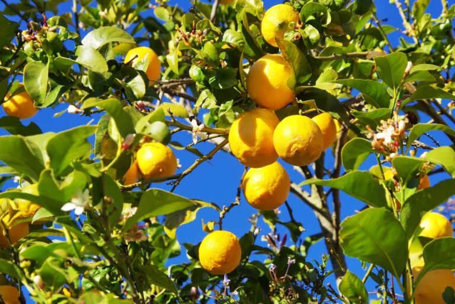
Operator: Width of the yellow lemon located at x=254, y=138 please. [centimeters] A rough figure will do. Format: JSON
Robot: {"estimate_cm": 7}
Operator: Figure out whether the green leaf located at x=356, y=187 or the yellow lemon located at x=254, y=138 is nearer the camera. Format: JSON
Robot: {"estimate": "green leaf"}
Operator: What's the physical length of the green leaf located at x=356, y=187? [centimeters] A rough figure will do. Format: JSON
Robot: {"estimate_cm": 9}
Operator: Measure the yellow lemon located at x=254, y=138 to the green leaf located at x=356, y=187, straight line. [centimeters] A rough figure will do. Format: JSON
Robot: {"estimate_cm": 19}
